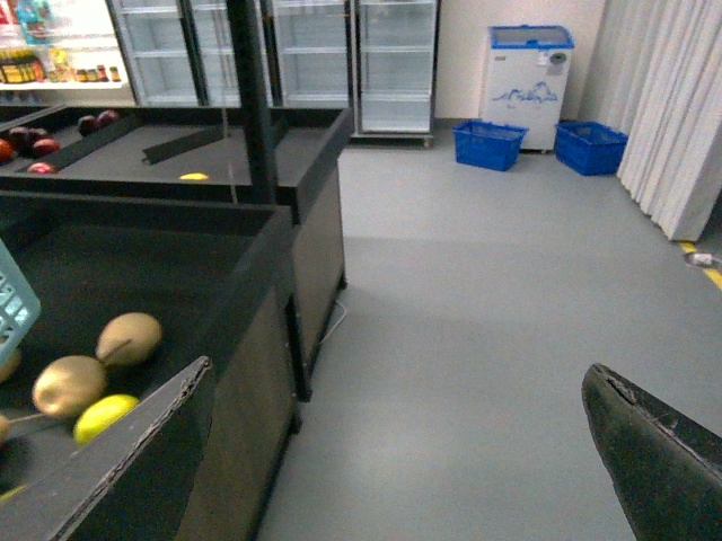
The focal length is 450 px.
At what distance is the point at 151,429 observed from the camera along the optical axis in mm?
74

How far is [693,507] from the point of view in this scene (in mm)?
71

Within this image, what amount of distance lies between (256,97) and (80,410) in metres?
0.65

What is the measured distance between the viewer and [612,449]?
8.9 cm

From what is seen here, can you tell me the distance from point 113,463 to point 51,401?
643 millimetres

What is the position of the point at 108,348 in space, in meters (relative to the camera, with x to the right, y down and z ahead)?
(-0.363, 0.105, 0.641)

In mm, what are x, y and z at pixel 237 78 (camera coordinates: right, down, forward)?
(-249, -396, 896)

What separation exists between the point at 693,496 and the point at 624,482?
0.02 metres

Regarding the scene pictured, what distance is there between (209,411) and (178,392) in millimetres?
15

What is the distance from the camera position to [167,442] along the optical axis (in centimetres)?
7.9

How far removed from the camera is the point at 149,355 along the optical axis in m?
0.68

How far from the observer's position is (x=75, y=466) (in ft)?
0.22

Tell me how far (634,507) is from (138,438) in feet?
0.30

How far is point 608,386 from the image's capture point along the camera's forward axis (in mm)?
91

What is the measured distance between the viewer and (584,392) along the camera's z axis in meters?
0.10

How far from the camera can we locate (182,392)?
8.4 centimetres

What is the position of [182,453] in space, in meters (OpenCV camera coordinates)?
(-0.034, 0.034, 0.084)

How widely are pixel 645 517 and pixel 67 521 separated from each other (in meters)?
0.09
